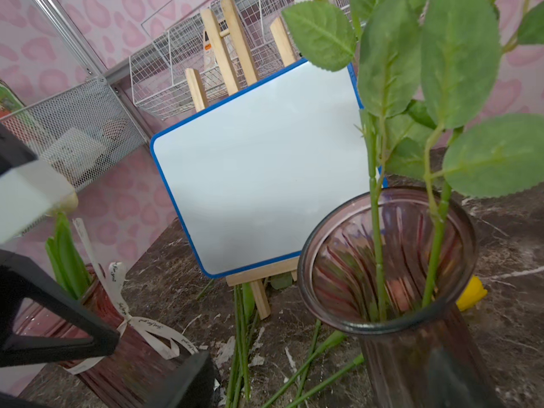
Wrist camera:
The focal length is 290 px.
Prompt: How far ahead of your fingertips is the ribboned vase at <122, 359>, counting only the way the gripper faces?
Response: 13.0 cm.

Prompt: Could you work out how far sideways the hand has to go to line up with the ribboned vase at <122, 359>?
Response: 19.8 cm left.

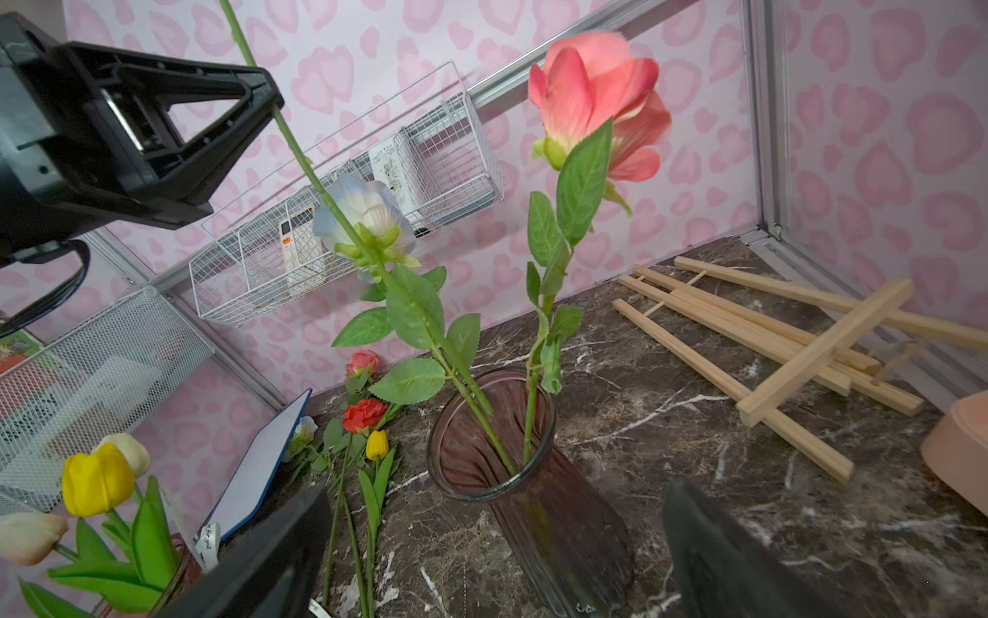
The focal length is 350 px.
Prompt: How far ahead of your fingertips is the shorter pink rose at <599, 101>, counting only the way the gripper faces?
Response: 13.2 cm.

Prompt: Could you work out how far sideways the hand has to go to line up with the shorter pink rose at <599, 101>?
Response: 5.2 cm right.

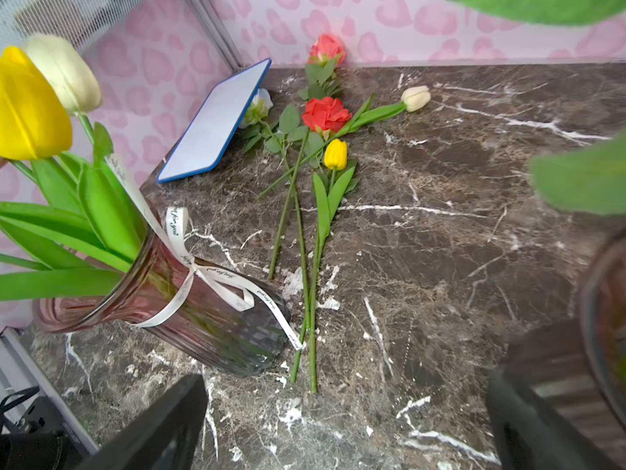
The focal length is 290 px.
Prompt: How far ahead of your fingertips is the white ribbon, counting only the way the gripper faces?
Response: 11.5 cm.

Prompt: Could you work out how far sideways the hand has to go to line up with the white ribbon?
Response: 11.4 cm left.

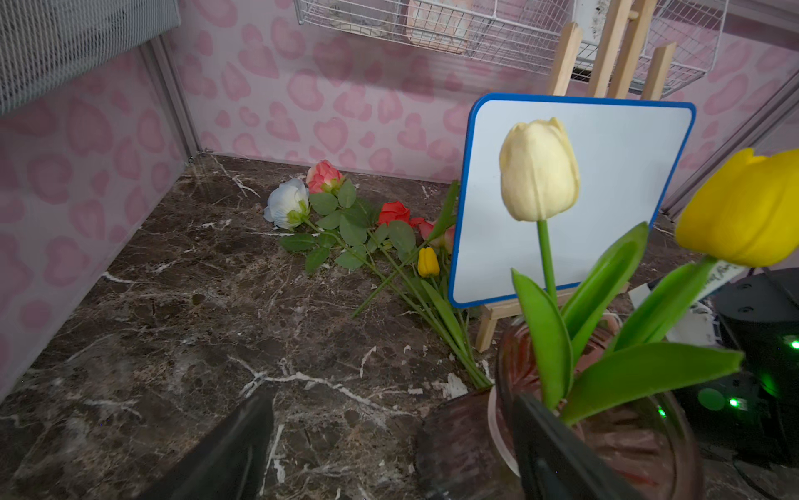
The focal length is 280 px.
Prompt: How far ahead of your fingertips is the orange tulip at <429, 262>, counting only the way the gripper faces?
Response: 31.8 cm.

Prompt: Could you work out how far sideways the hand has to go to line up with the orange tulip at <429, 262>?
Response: 6.0 cm right.

